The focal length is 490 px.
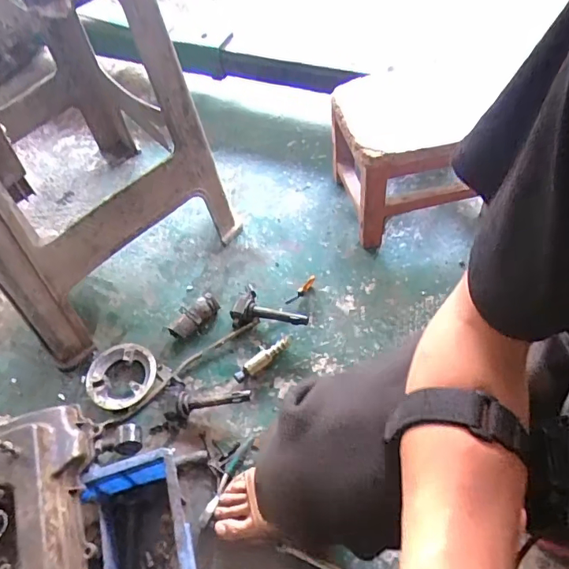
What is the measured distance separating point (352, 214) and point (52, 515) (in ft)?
2.56

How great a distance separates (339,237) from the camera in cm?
102.7

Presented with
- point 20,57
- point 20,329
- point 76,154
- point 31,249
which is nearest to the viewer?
point 31,249

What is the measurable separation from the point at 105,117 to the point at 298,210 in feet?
1.55

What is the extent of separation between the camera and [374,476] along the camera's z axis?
1.004ft

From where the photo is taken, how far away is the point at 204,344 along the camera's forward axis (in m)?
0.90

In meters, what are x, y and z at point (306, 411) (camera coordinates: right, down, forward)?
(0.015, 0.087, 0.338)

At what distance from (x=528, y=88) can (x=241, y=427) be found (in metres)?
0.68

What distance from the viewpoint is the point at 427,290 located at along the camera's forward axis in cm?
94.2

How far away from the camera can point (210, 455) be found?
2.622ft

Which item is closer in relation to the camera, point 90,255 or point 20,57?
point 90,255

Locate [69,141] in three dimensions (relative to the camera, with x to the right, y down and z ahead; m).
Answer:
(-0.542, -0.361, 1.248)

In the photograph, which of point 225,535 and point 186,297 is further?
point 186,297

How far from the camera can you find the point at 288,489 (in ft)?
1.05

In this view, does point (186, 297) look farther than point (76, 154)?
No

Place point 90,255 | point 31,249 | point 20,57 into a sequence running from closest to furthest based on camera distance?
point 31,249
point 90,255
point 20,57

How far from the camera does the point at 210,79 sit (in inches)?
52.07

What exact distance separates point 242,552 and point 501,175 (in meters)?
0.63

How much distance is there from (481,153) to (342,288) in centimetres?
65.8

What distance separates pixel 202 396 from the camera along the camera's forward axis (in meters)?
0.83

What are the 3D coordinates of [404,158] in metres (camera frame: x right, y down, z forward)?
(0.203, -0.214, 0.835)

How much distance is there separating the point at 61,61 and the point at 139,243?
393 millimetres

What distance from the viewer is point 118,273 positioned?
3.314 ft
